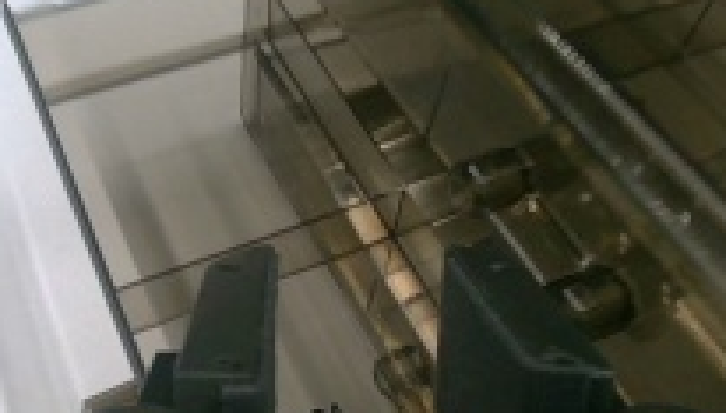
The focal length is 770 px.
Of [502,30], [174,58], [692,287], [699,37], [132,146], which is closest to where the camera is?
[692,287]

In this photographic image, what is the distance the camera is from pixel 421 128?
0.505ft

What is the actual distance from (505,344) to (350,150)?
0.118 meters

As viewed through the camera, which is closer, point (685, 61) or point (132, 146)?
point (685, 61)

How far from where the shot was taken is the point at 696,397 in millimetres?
111

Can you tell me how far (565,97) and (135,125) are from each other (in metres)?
0.161

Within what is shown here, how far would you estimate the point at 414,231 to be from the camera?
17.6 cm

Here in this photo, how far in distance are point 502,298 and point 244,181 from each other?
0.519 feet

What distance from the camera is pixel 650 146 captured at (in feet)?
0.374

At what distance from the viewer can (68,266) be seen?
20.6cm

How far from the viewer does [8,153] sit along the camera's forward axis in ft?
0.743

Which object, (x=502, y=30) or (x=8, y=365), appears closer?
(x=502, y=30)

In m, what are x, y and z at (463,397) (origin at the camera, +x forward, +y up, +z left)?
(0.088, -0.022, -0.011)

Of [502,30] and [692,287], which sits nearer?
[692,287]

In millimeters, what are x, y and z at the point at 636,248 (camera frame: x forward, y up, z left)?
(112, -6, -38)

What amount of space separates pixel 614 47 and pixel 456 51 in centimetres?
4.6

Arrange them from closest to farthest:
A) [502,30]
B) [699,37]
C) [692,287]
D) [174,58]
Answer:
[692,287] → [502,30] → [699,37] → [174,58]

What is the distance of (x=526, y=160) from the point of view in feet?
0.417

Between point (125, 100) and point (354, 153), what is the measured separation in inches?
3.84

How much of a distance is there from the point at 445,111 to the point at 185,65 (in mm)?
92

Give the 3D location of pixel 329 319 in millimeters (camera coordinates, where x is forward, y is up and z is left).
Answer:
(210, -31, 10)

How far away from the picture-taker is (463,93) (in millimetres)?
138

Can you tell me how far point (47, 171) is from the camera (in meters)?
0.225
